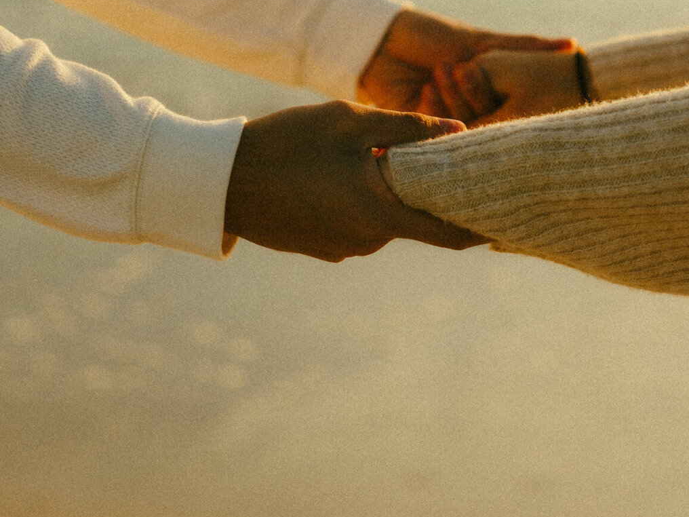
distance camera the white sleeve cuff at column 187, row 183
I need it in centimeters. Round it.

119 cm

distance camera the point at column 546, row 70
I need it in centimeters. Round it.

153 cm

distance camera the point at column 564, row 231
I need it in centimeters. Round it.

122 cm

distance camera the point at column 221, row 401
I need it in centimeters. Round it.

161 cm

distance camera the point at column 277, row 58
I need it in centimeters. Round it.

150 cm

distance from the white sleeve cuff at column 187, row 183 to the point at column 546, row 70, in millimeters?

432 mm

